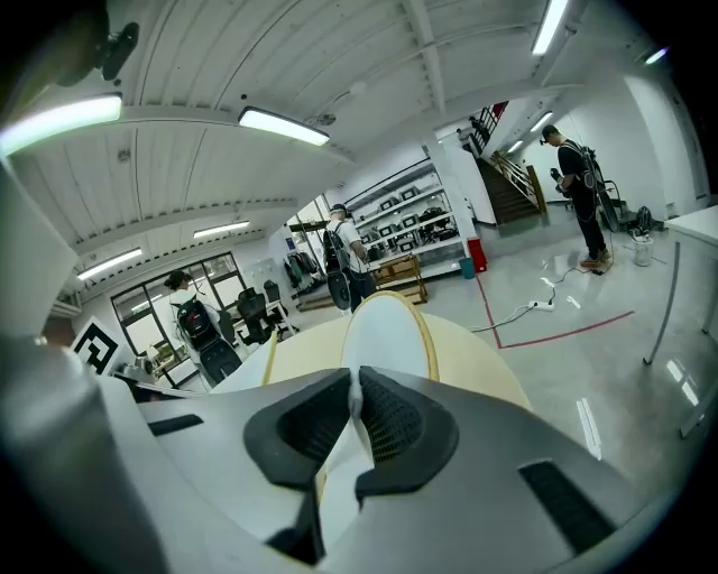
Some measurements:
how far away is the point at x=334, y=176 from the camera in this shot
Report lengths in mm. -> The depth is 3441 mm.
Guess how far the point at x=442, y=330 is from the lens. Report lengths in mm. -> Depth: 418 mm.
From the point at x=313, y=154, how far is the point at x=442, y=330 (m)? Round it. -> Close to 3.34 m.
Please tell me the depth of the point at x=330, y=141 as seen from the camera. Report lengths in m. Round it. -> I'd estimate 2.36 m.
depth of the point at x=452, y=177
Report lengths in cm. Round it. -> The depth is 223 cm.
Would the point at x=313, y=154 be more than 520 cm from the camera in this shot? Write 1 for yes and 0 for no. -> 0
